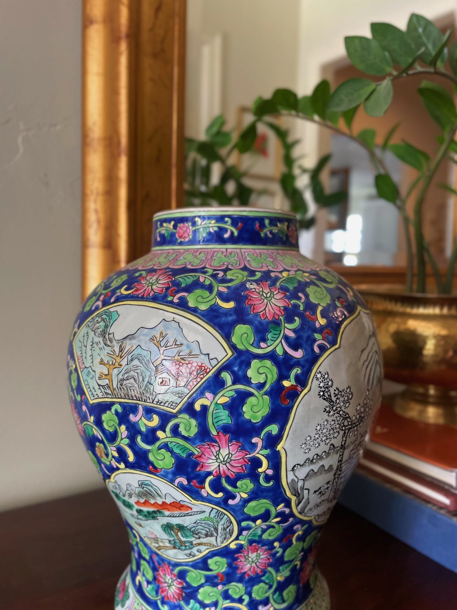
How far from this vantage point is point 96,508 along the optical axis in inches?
28.0

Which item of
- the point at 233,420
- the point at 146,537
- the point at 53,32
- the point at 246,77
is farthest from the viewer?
the point at 246,77

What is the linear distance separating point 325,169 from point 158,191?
566mm

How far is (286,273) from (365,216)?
0.81 m

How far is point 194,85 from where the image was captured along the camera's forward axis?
3.06ft

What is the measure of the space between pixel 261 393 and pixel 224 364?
0.04 meters

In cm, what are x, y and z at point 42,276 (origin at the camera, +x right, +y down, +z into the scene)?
(-26, -4, 71)

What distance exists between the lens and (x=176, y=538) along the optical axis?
0.45m

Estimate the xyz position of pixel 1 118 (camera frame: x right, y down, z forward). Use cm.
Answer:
(-29, -24, 66)

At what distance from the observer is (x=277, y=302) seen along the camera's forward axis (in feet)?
1.35

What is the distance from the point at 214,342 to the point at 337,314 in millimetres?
115

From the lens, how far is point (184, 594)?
1.59 ft

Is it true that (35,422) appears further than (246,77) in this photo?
No

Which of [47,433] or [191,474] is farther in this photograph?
[47,433]

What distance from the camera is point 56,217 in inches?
28.0

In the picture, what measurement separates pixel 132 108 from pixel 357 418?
1.70 feet

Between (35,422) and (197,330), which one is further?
(35,422)

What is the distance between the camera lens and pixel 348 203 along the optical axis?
1.18 m

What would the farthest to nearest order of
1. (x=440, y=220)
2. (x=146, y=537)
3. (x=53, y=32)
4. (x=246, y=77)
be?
1. (x=440, y=220)
2. (x=246, y=77)
3. (x=53, y=32)
4. (x=146, y=537)

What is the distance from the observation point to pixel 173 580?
49cm

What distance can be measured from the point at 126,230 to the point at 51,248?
0.35 ft

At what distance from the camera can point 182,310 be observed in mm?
403

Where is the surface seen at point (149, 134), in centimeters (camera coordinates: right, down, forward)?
(-11, -25, 73)
